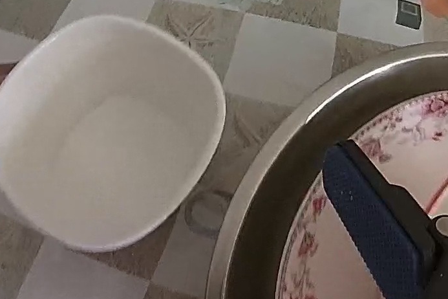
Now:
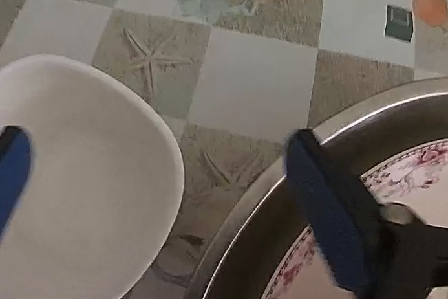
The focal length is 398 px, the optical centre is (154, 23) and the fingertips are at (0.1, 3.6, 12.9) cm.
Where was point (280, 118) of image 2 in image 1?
[304, 89]
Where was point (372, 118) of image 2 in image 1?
[381, 72]
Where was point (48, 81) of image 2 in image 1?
[104, 39]
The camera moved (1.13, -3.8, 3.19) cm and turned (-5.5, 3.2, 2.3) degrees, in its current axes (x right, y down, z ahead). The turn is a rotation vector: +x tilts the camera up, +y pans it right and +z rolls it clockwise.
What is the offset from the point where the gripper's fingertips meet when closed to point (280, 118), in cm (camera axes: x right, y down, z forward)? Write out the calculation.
In image 1: (304, 89)
Lens distortion: significant, but it mostly cancels in the depth
Corrected for the turn = (304, 89) rotated by (5.5, -3.2, -2.3) degrees = (279, 44)
Parallax in y = 44 − 118 = -74 px
Pixels from centre = 44 − 23 = 21 px
Depth = (focal length × move down − pixels from centre × move ahead) / parallax = (398 × (-3.8) − 21 × 3.19) / (-74) = (-1512.4 − 66.99) / (-74) = -1579.39 / (-74) = 21.3 cm
Right of the camera ≈ 7.2 cm
Down from the camera ≈ 5.4 cm
From the fingertips = (right, down, depth) − fingertips = (7.2, 5.4, 21.3) − (0.1, 3.6, 12.9) = (7.1, 1.8, 8.4) cm
Between the fingers? no
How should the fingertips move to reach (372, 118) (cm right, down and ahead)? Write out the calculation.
In image 1: (381, 72)
Lens distortion: too large to triangulate
Estimated depth ≈ 14.7 cm
Right of the camera ≈ 9.2 cm
Down from the camera ≈ 4.0 cm
From the fingertips = (right, down, depth) − fingertips = (9.2, 4.0, 14.7) − (0.1, 3.6, 12.9) = (9.1, 0.4, 1.8) cm
Between the fingers? no
